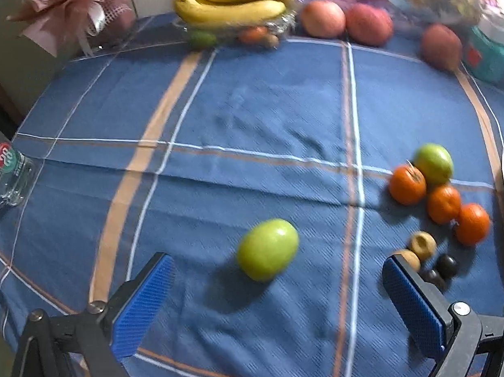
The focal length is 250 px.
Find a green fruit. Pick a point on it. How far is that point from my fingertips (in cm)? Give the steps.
Where the fingertips would meet: at (275, 245), depth: about 13.1 cm
Green fruit: at (268, 254), depth: about 16.6 cm
Ahead = object depth - fingertip depth = 16.6 - 13.1 = 3.5 cm
Right of the fingertips: about -0.5 cm
Down from the fingertips: about 1.6 cm
Distance = sqrt(ahead^2 + right^2 + down^2) = sqrt(3.5^2 + (-0.5)^2 + 1.6^2) = 3.9 cm
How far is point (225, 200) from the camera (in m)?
0.221
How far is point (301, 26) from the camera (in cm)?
34.4
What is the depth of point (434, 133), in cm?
25.1
